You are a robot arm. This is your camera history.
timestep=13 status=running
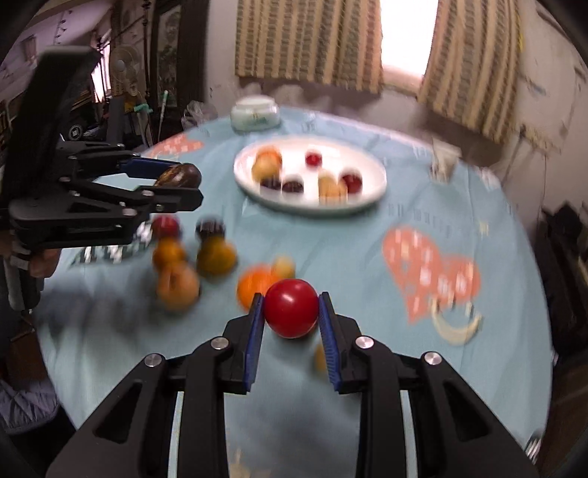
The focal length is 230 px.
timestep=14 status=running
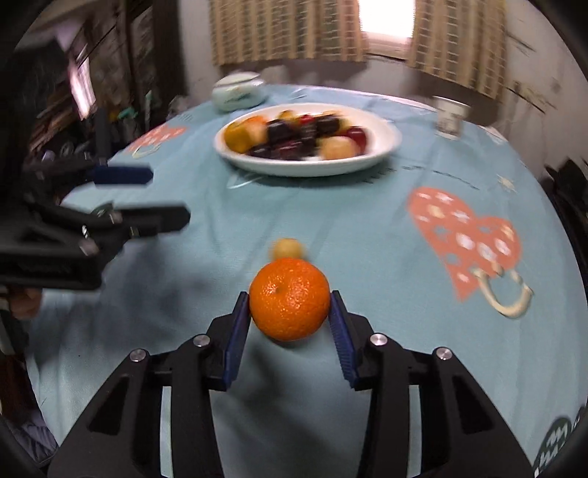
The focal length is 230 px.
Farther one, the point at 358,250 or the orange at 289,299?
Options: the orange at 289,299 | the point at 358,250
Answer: the point at 358,250
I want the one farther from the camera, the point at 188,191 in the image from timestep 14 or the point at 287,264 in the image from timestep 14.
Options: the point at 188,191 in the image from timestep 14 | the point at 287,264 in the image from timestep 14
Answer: the point at 188,191 in the image from timestep 14
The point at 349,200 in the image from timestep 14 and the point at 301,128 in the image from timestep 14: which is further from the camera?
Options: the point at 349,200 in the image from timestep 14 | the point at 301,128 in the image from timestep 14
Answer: the point at 301,128 in the image from timestep 14
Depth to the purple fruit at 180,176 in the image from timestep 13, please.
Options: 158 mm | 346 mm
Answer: 158 mm
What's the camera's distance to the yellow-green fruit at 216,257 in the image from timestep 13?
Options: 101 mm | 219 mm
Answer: 219 mm
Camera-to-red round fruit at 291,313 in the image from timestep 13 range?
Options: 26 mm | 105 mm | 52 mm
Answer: 105 mm
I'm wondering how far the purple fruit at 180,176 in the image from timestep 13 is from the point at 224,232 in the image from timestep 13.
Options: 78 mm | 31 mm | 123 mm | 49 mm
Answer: 123 mm
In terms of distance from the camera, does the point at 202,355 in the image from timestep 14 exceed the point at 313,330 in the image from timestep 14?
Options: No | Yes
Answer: No
